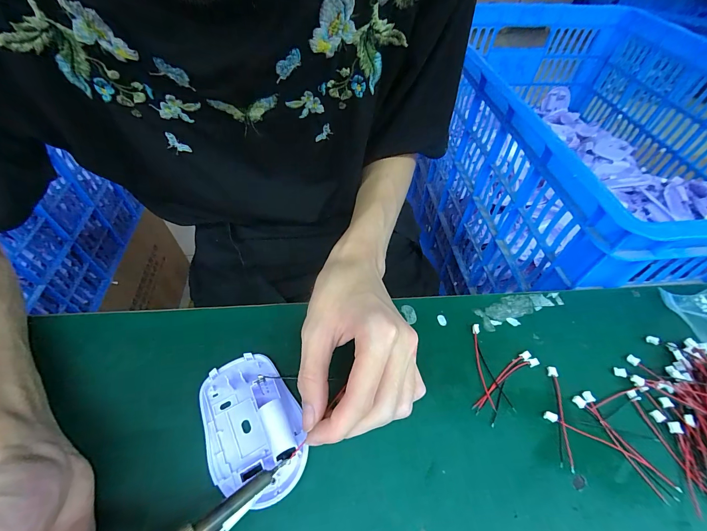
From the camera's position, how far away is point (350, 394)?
0.182 m

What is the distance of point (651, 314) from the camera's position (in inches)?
11.10

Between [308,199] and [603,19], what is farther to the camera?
[603,19]

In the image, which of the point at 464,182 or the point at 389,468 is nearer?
the point at 389,468

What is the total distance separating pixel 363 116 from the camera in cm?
28.6

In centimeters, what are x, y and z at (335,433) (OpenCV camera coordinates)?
(-1.0, 9.8, 18.1)

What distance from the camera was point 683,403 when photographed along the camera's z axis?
22.5 centimetres

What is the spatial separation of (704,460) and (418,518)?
0.195 m

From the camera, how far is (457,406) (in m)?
0.227

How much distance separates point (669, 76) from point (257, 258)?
0.823 m

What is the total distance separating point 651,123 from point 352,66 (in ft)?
2.331

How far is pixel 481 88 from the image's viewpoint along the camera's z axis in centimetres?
45.5

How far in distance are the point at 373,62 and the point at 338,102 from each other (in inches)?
1.69

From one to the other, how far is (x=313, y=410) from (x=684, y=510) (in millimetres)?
236

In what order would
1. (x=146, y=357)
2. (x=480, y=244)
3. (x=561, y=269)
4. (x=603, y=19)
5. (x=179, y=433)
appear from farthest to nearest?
(x=603, y=19), (x=480, y=244), (x=561, y=269), (x=146, y=357), (x=179, y=433)

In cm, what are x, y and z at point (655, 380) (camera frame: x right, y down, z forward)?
(23.2, 8.8, 23.7)

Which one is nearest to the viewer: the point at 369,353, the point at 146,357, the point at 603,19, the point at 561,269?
the point at 369,353

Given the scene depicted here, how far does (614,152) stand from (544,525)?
0.714 meters

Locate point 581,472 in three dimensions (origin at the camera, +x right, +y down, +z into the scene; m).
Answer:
(0.147, 0.134, 0.201)

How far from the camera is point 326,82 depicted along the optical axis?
25.7 cm

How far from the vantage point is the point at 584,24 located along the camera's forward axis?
67.8cm

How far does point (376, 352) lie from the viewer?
183mm

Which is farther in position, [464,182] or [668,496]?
[464,182]
